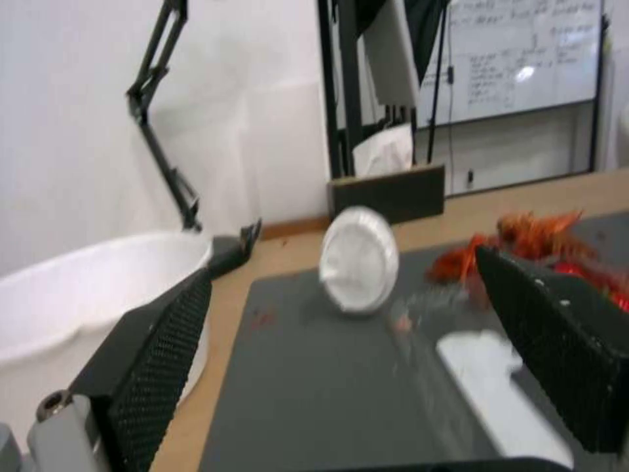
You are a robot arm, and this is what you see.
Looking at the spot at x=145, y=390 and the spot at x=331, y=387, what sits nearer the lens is the spot at x=145, y=390.
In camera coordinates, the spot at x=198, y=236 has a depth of 371 mm.
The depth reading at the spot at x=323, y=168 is 691 mm.
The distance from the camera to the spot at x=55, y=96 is 667 mm.
